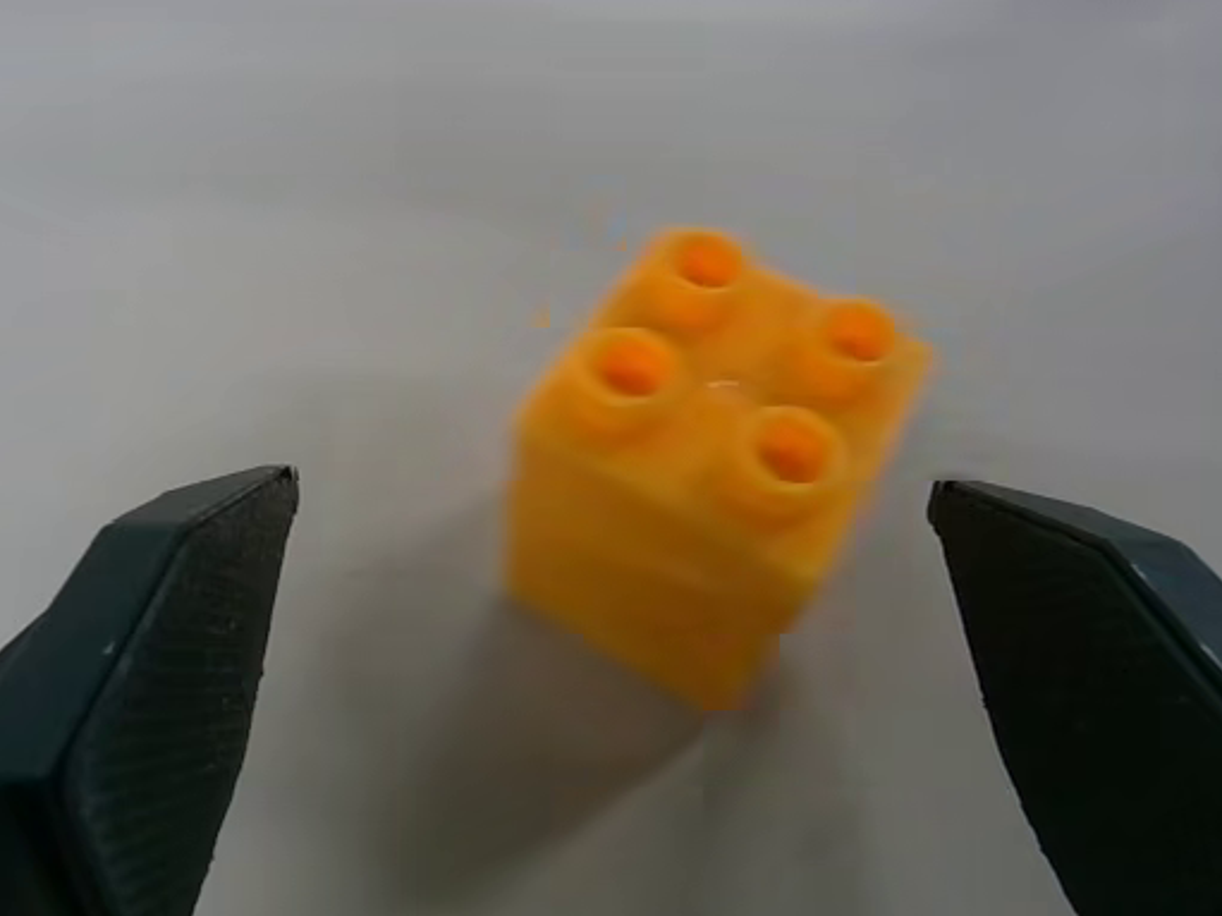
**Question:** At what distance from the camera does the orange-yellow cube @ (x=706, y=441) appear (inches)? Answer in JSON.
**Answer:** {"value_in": 3.7}

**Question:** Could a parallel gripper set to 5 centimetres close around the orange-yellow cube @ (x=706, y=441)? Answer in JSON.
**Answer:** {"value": true}

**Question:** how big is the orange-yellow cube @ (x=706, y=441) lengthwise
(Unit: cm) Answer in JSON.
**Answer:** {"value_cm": 4.8}

